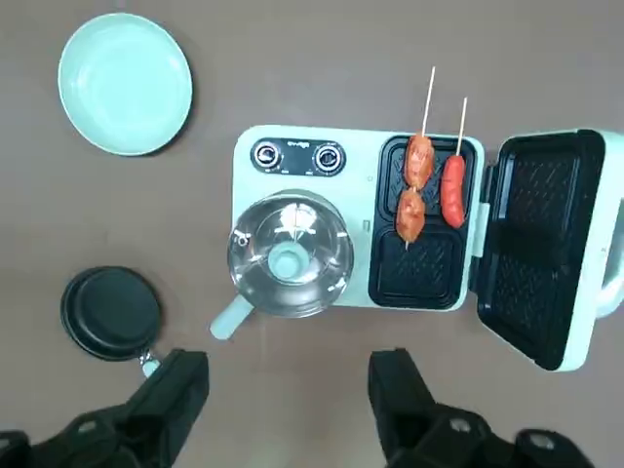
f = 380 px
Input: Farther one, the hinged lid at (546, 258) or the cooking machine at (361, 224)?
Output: the cooking machine
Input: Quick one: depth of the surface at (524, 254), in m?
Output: about 0.457 meters
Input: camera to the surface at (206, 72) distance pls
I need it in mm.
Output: about 569 millimeters
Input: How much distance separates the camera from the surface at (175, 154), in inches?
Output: about 23.3 inches
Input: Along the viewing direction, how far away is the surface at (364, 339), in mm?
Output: about 641 millimeters
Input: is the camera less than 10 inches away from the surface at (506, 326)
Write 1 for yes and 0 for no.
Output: 0
